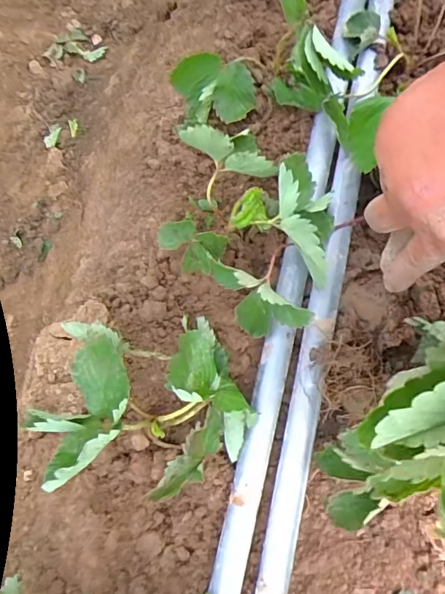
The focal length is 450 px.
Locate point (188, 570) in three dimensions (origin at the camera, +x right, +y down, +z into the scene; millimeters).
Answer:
(-25, 199, 325)

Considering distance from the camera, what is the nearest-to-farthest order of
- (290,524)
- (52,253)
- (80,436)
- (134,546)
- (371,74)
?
(80,436)
(290,524)
(134,546)
(371,74)
(52,253)

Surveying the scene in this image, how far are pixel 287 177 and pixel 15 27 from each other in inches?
25.14

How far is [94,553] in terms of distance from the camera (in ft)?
1.059

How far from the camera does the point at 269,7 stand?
43.4cm

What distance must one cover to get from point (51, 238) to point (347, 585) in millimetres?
517

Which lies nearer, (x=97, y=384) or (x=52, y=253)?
(x=97, y=384)

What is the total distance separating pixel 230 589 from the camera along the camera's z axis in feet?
0.976

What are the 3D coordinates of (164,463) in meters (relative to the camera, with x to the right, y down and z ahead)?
(-0.042, 0.121, 0.324)

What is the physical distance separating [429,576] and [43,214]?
0.585m

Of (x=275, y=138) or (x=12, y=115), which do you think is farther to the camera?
(x=12, y=115)

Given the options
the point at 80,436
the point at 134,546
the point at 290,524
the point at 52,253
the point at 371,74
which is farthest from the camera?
the point at 52,253

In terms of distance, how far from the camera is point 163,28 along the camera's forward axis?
19.70 inches

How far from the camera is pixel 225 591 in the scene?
297 mm

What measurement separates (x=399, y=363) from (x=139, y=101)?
37.3 centimetres

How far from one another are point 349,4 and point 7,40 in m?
0.548

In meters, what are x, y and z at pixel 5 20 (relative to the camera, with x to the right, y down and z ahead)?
(-0.338, -0.430, 0.696)

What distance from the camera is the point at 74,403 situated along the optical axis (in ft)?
1.109

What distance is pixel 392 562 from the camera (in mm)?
315

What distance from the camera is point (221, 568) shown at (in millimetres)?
302

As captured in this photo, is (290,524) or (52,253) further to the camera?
(52,253)

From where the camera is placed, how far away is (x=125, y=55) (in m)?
0.670

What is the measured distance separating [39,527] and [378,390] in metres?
0.265
